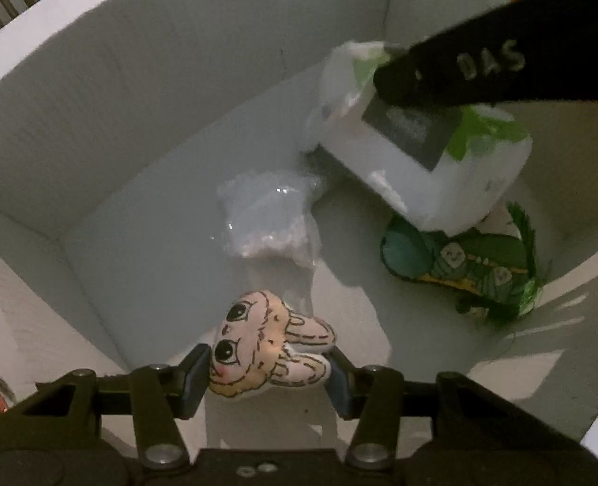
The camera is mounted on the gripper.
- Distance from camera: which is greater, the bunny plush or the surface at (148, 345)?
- the surface at (148, 345)
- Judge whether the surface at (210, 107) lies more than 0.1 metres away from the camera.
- yes
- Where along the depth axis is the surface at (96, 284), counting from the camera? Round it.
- approximately 0.16 metres
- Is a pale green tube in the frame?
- no
